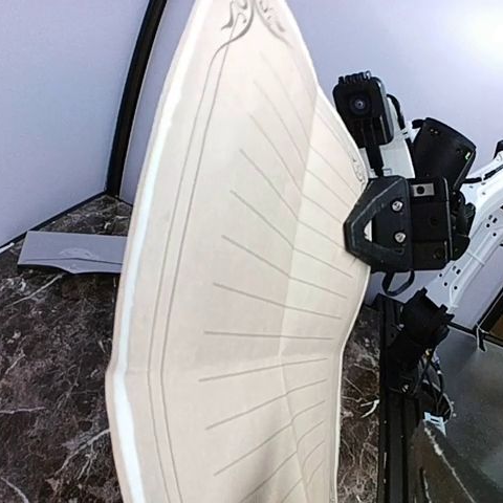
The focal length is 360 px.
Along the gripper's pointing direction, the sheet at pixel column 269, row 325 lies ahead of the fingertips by 1.7 in.
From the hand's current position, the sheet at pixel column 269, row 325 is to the left.
